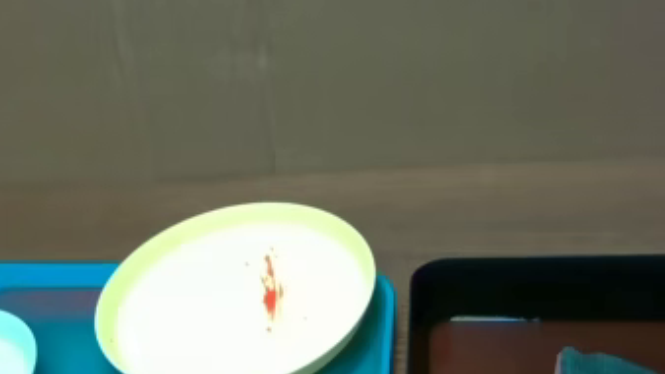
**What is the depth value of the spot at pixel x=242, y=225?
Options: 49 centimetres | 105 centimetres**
49 centimetres

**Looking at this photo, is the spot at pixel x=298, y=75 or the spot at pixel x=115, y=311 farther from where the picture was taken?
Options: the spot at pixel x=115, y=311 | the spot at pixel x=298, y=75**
the spot at pixel x=298, y=75

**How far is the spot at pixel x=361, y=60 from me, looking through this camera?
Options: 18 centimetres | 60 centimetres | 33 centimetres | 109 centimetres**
60 centimetres

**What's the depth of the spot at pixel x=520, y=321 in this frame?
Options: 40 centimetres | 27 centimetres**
40 centimetres

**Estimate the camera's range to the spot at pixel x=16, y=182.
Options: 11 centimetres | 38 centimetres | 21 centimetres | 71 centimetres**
71 centimetres

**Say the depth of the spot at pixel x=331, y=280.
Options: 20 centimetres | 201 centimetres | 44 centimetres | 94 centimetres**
44 centimetres

